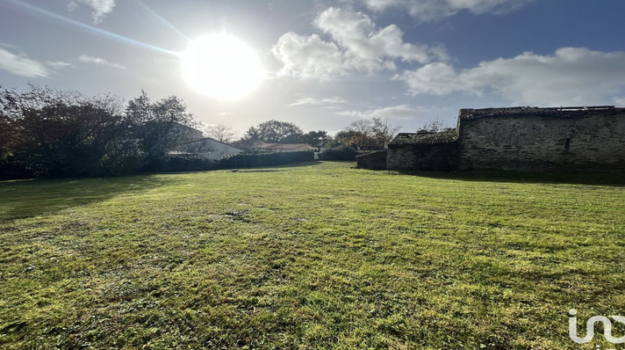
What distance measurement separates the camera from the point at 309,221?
5.67 m

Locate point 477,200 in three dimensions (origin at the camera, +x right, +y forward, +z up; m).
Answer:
(5.21, 7.69, -0.83)

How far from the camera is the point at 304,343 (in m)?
2.11

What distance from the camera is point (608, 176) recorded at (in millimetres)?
14327

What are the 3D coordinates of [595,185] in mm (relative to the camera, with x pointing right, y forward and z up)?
(12893, 11207, -514)

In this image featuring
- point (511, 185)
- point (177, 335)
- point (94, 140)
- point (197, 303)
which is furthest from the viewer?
point (94, 140)

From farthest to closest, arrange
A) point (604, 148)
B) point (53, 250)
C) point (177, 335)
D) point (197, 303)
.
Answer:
point (604, 148)
point (53, 250)
point (197, 303)
point (177, 335)

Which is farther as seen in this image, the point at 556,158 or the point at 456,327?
the point at 556,158

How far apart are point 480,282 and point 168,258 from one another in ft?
14.4

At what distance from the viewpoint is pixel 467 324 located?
231 centimetres

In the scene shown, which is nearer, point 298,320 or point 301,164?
point 298,320

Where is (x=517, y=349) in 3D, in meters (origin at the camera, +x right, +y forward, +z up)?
(1.71, 2.03, -1.46)

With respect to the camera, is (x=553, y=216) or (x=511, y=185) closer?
(x=553, y=216)

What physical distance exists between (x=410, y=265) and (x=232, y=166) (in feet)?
87.3

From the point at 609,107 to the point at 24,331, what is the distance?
83.2 ft

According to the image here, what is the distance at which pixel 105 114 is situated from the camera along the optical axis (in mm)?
20197

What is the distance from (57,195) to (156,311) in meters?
11.4

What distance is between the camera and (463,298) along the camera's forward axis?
8.89 ft

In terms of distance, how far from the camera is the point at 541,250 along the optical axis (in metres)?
3.96

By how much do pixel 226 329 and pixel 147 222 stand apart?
14.8 feet

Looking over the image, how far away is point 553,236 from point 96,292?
7285mm

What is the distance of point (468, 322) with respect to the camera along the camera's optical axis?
2348 mm

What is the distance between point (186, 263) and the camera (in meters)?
3.56
